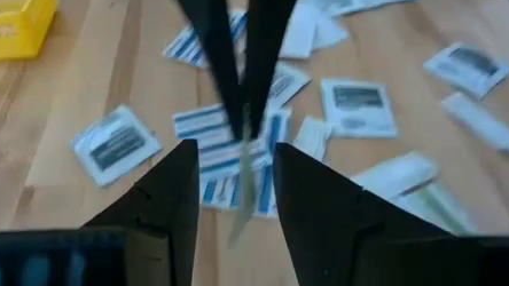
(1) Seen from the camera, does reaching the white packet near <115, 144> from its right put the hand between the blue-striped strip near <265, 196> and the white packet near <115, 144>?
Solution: yes
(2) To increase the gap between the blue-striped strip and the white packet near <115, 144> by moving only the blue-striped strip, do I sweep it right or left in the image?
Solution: right
